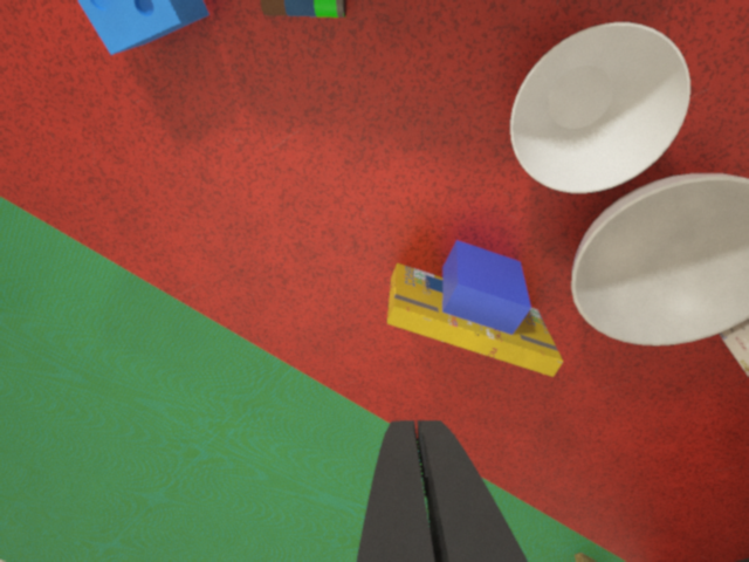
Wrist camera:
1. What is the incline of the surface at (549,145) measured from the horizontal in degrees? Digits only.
53
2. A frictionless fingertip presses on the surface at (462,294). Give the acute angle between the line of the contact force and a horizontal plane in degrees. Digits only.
90
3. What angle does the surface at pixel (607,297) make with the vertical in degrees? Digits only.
37
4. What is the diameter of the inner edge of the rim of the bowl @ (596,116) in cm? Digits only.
12
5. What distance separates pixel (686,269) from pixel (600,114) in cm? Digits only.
19
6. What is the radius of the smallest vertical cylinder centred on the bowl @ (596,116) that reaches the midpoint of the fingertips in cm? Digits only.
12
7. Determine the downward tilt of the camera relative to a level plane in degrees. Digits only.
53
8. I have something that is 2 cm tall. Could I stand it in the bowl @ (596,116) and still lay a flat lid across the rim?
yes
